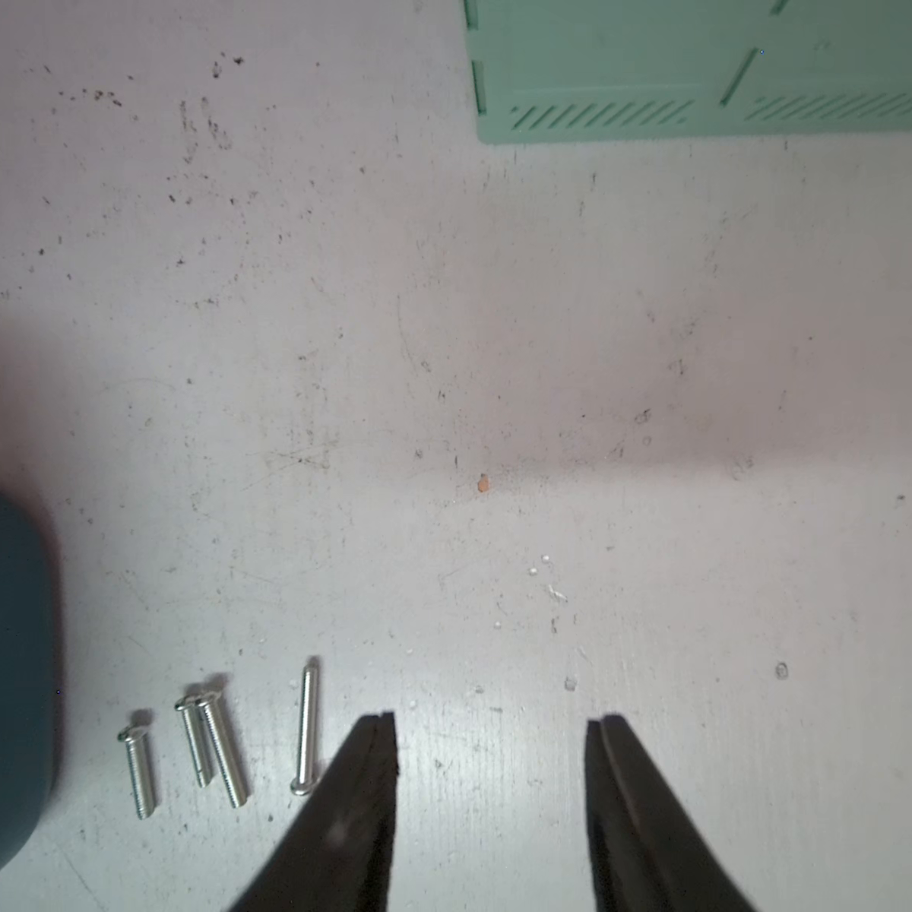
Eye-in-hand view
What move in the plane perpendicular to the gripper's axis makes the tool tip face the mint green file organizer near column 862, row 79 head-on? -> 112 mm to the right, 115 mm up
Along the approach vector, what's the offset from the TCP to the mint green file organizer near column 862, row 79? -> about 130 mm
